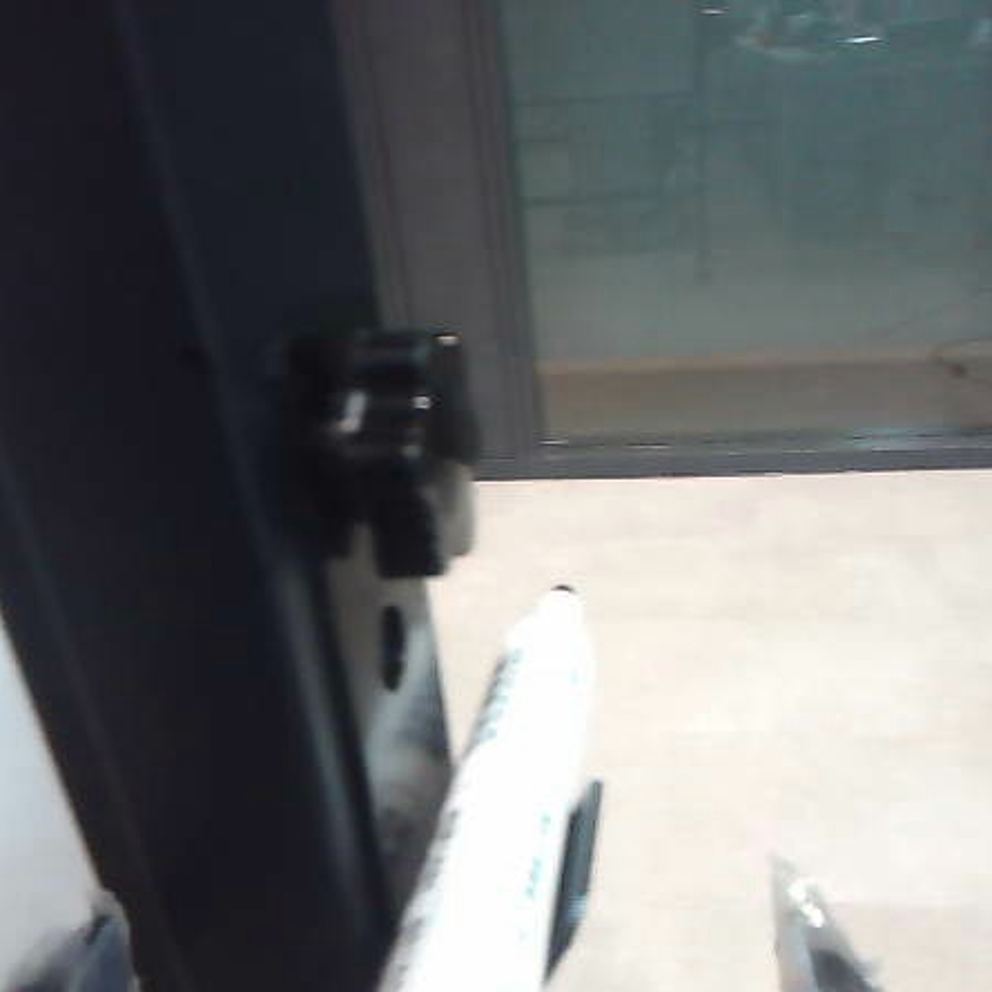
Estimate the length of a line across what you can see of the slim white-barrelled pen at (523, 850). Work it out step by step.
Real size ≈ 1.8 cm
Edges: (440, 820), (591, 875)
Size in pixels = √((591 − 440)² + (875 − 820)²) = 161 px
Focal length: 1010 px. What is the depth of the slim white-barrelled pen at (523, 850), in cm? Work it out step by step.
Depth = focal length × real size ÷ size in pixels = 1010 × 1.8 ÷ 161 = 11.3 cm
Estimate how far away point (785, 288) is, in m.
2.00
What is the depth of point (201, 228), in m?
0.07
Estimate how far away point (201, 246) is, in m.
0.07
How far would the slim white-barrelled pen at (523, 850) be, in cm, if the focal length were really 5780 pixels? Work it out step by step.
Depth = focal length × real size ÷ size in pixels = 5780 × 1.8 ÷ 161 = 64.6 cm
